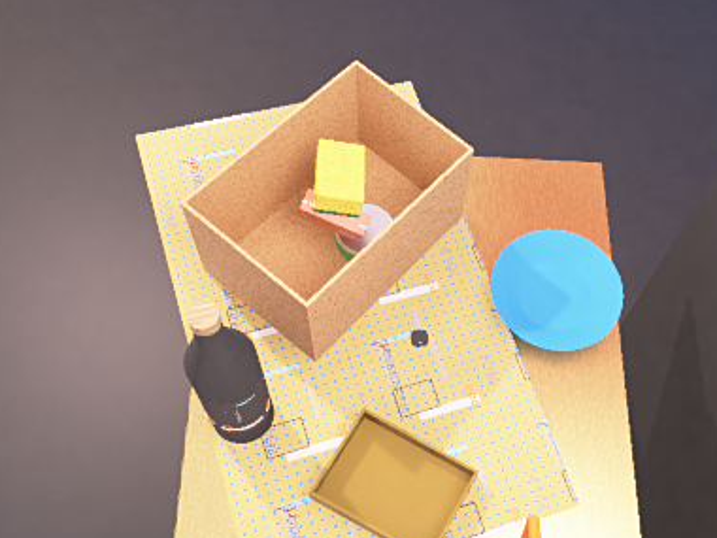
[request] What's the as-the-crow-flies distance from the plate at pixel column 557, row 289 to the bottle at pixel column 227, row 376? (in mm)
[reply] 501
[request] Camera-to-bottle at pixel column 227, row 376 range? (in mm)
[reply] 939
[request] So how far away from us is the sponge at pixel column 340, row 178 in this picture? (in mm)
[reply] 1119
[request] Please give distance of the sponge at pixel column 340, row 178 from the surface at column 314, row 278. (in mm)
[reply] 165
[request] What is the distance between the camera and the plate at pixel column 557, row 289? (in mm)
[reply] 1210
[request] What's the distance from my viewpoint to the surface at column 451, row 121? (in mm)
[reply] 2174
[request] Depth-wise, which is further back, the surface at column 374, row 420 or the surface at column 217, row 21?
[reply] surface at column 217, row 21
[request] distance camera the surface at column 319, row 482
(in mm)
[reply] 1065
